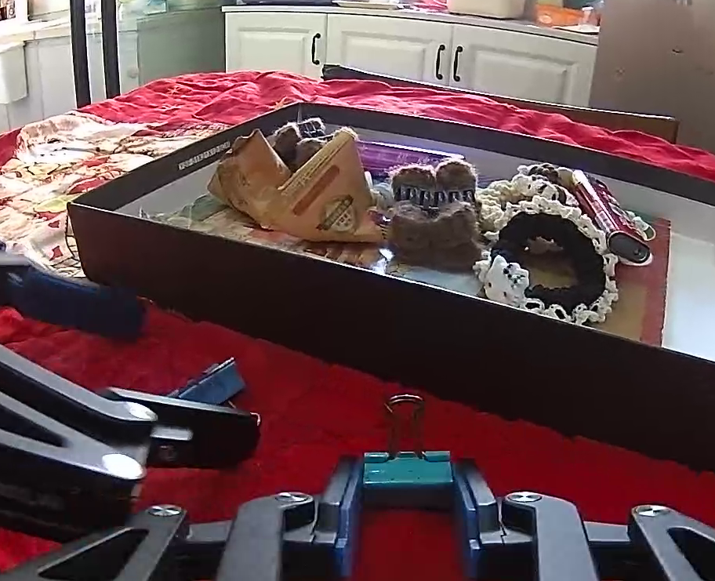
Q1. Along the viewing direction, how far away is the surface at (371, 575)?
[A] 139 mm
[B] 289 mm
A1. A

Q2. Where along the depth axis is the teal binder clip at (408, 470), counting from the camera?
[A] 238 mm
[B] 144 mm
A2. B

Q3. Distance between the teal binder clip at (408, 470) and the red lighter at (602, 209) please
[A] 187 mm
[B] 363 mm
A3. A

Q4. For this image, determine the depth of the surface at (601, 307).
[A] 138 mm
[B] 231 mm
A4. B

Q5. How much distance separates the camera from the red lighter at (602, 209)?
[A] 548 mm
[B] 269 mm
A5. B

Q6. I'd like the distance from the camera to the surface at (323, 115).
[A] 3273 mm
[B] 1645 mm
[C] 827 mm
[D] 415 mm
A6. D

